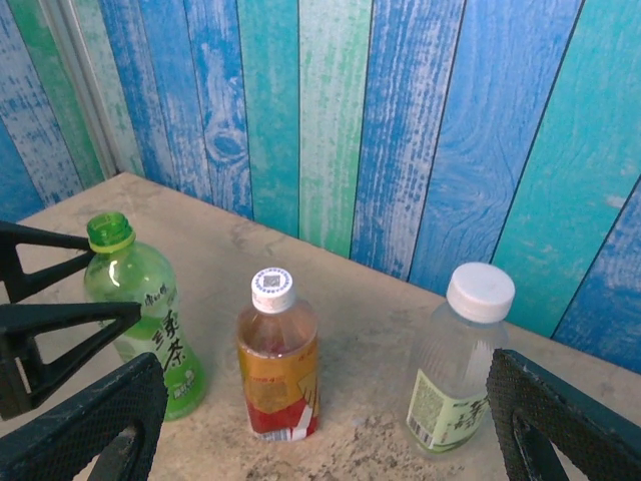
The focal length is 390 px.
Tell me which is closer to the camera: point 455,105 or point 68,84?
point 455,105

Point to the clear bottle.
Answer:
[456, 376]

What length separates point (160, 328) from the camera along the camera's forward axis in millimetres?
313

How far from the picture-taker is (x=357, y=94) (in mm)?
467

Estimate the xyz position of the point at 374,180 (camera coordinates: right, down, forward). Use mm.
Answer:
(70, -75, 514)

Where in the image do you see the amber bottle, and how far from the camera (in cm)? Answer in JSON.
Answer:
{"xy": [278, 365], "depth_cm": 28.9}

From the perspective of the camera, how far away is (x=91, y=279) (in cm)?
28.3

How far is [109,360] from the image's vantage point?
0.438 meters

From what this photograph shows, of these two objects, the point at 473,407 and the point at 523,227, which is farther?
the point at 523,227

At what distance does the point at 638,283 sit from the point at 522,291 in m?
0.112

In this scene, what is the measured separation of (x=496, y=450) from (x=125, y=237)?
0.372m

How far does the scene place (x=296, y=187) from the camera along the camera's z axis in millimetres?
594

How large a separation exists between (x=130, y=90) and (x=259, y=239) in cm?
36.6

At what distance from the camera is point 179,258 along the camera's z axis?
1.901 ft

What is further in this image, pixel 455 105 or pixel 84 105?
pixel 84 105

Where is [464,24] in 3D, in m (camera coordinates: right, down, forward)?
(0.137, -0.204, 0.371)

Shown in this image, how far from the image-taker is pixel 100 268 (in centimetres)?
28.0

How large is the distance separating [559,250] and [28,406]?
19.04 inches

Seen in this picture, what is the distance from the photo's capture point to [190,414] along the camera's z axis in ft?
1.279
